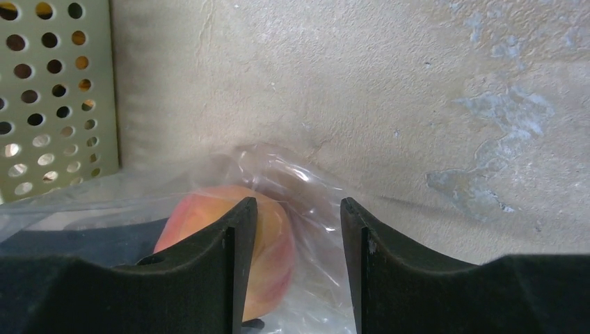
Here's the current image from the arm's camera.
- What's the distance from my viewpoint to point (x=45, y=154) (m)? Return JSON.
- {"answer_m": 0.195}
- distance point (x=45, y=154) and point (x=190, y=157)
Report lengths in m. Return JSON.
- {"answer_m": 0.092}
- How far does point (x=431, y=228) lie from the point of view of this shot (m)? Return JSON.
- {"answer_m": 0.150}
